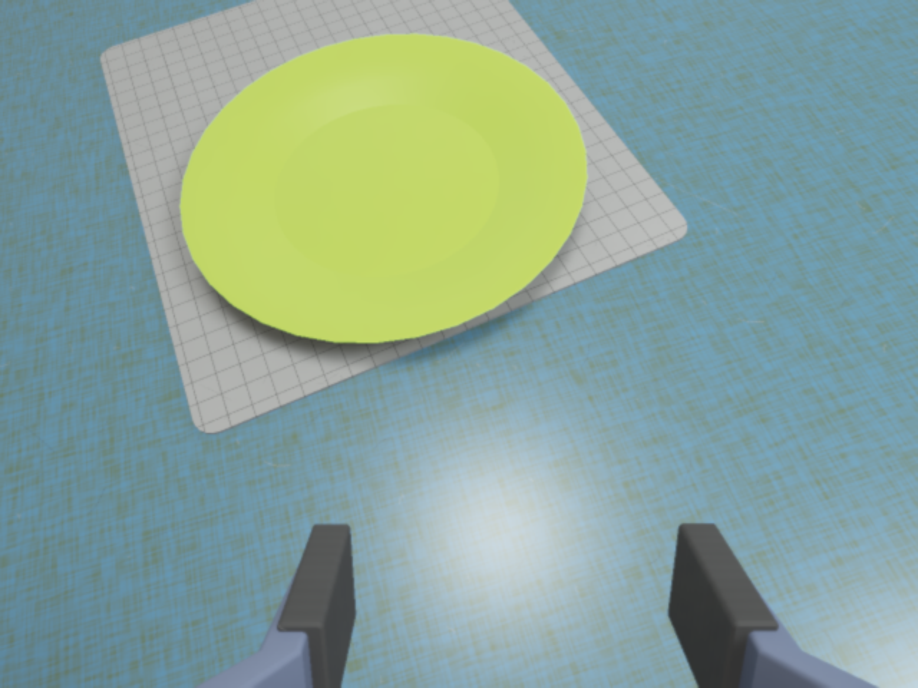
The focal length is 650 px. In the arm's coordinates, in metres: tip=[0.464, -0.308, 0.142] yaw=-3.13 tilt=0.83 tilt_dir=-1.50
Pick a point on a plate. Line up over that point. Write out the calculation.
Plate: at (383, 188)
Spot straight below the gripper: (509, 646)
Gap right in the picture ~ -0.073 m
Gap up in the picture ~ 0.275 m
Picture right, in the arm's axes = (cos(yaw), sin(yaw)) = (cos(-3.13), sin(-3.13)) = (-1.000, -0.012)
Picture up, in the arm's axes = (-sin(yaw), cos(yaw)) = (0.012, -1.000)
Move = gap right * picture right + gap up * picture up = -0.073 * (-1.000, -0.012) + 0.275 * (0.012, -1.000) = (0.076, -0.274) m
Goal = tip + move = (0.464, -0.308) + (0.076, -0.274) = (0.540, -0.582) m
Length of the move = sqrt(0.076**2 + (-0.274)**2) = 0.284 m
Lined up before the move (within 0.02 m)? 0.284 >= 0.02, so no
